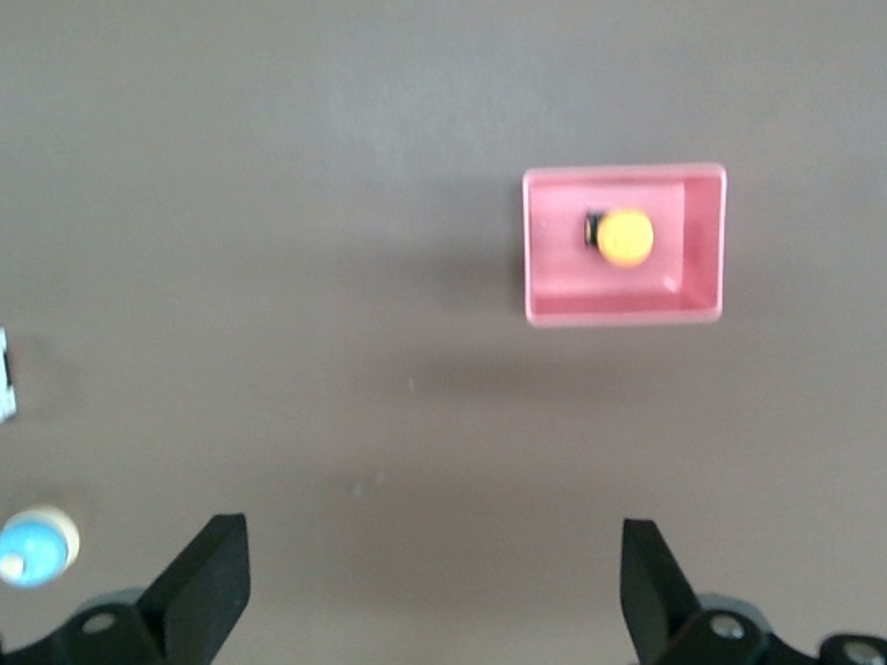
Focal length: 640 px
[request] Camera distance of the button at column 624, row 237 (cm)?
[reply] 44.7 centimetres
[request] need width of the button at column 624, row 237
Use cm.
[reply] 4.1 centimetres
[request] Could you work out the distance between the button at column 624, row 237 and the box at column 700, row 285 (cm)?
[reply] 9.5 centimetres
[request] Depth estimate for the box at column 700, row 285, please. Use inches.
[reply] 19.7 inches
